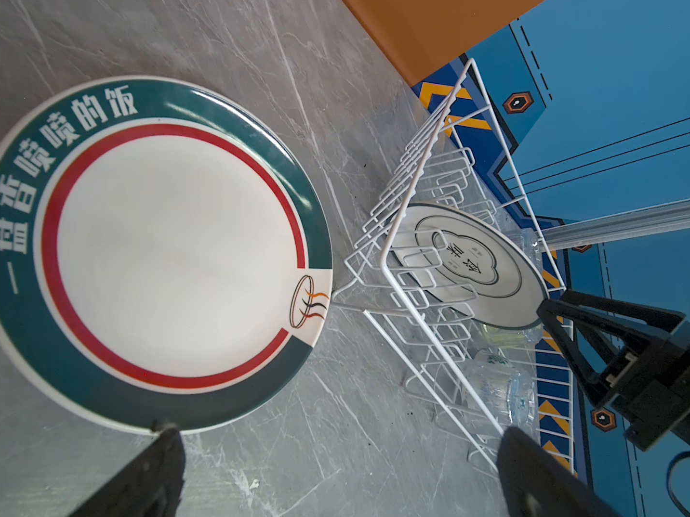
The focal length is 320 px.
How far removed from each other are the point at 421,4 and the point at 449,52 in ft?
0.27

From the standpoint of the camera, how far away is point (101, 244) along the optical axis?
0.18 meters

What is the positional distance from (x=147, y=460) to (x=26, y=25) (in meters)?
0.25

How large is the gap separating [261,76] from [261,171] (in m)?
0.11

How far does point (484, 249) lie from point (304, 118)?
0.22 meters

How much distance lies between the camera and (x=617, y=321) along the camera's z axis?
0.768 feet

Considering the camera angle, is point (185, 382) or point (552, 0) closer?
point (185, 382)

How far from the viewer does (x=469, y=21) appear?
459 millimetres

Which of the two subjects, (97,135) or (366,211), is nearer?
(97,135)

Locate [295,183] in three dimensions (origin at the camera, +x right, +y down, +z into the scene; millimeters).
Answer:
(-41, -58, 267)

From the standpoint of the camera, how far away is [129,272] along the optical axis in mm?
191

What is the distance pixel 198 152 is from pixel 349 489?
308 mm

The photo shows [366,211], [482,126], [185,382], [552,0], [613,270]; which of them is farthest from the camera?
[613,270]

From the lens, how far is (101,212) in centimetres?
18.4

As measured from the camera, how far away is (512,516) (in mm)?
89

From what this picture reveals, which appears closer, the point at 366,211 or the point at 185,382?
the point at 185,382

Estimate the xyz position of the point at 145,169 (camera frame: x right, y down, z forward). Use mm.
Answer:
(-126, -52, 204)

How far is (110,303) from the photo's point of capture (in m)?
0.18

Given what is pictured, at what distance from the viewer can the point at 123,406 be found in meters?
0.16

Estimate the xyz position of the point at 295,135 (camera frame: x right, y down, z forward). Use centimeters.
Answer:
(-5.1, -11.7, 32.9)

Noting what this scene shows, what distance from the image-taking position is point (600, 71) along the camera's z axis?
0.49 metres

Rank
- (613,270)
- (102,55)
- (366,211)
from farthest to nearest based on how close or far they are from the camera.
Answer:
1. (613,270)
2. (366,211)
3. (102,55)

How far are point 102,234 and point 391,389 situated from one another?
312 millimetres
